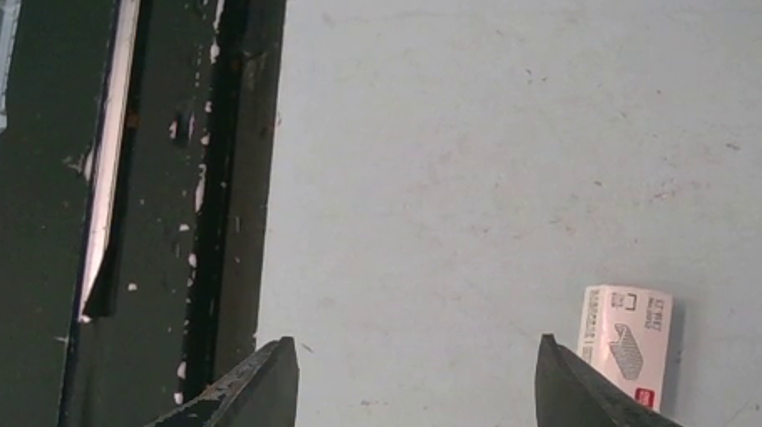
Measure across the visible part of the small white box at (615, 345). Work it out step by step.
True size ~ 3.6 cm
Edges: (580, 341), (666, 351)
Apparent size = sqrt((666 - 580)**2 + (351 - 341)**2) = 87 px
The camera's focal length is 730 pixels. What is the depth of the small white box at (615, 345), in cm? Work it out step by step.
Distance = focal length * true size / apparent size = 730 * 3.6 / 87 = 30.2 cm
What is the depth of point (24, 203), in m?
0.372
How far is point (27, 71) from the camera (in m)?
0.387
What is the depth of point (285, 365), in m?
0.142
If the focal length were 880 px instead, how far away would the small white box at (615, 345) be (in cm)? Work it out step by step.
Distance = focal length * true size / apparent size = 880 * 3.6 / 87 = 36.4 cm
